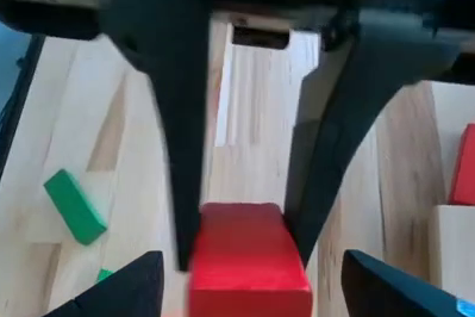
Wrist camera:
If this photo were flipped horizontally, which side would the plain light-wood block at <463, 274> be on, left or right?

left

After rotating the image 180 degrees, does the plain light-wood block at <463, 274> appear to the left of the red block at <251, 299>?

yes

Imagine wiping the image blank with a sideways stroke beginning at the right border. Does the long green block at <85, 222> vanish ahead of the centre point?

no

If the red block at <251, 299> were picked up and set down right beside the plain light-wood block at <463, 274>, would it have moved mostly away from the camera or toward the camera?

away from the camera

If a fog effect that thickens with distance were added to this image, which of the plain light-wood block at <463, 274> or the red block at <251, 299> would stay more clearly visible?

the red block

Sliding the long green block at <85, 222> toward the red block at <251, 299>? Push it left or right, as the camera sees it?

right

